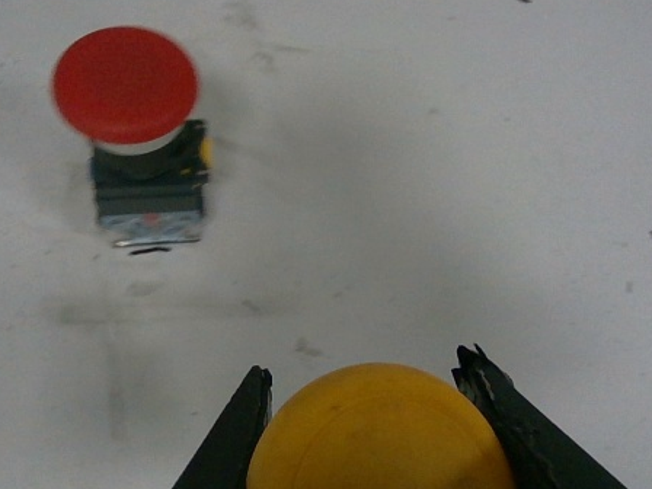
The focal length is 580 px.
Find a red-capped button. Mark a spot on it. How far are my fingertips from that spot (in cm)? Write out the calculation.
Where the fingertips would meet: at (341, 374), depth ≈ 10.0 cm
Red-capped button: at (125, 85), depth ≈ 15.5 cm
Ahead = object depth - fingertip depth = 15.5 - 10.0 = 5.5 cm
Right of the fingertips ≈ -5.3 cm
Down from the fingertips ≈ -6.5 cm
Distance = sqrt(ahead^2 + right^2 + down^2) = sqrt(5.5^2 + (-5.3)^2 + (-6.5)^2) = 10.0 cm
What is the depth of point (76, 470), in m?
0.18
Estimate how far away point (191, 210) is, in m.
0.19
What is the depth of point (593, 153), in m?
0.26
